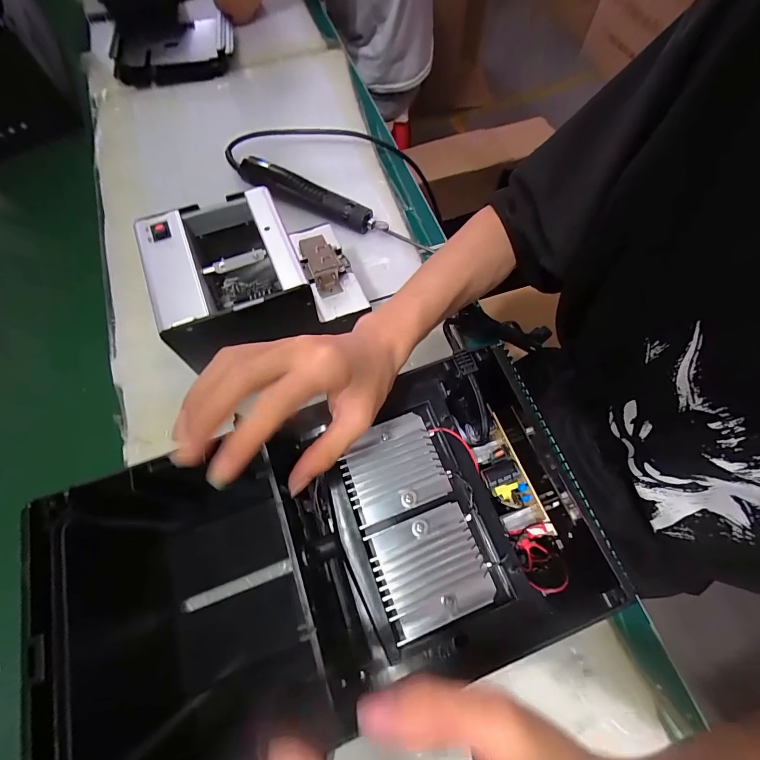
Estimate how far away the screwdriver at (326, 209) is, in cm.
50.2
